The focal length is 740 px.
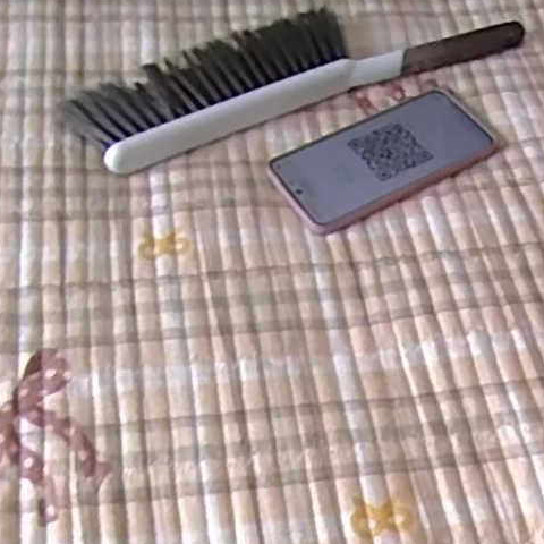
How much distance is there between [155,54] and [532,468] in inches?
17.00

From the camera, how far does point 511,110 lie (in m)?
0.58

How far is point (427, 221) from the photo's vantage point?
52.0 cm

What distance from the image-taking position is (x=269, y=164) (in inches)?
22.02

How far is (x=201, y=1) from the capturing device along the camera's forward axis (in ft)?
2.16

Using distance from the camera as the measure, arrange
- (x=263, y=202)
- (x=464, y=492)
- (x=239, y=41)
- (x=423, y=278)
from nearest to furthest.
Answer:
(x=464, y=492) < (x=423, y=278) < (x=263, y=202) < (x=239, y=41)

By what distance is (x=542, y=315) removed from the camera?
1.547 feet

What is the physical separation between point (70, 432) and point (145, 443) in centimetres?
4.6

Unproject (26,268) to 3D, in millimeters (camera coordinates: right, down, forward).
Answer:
(-163, -2, 518)

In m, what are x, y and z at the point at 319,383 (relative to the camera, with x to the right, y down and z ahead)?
(0.029, 0.069, 0.458)

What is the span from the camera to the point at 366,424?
0.44m

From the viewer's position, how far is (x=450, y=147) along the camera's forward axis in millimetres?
559

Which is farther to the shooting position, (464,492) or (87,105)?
(87,105)

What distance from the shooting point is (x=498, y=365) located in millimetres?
453

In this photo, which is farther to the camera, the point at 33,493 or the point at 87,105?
the point at 87,105

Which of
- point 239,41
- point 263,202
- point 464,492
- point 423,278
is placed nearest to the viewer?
point 464,492

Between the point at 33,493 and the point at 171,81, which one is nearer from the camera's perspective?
the point at 33,493

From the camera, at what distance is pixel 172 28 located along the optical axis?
64.4cm

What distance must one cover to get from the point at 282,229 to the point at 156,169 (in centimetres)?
11.0

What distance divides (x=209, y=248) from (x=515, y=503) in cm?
25.9

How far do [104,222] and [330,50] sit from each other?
22.5cm

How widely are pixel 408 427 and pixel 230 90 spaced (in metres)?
0.30

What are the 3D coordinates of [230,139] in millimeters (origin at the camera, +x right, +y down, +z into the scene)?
(-31, -101, 580)
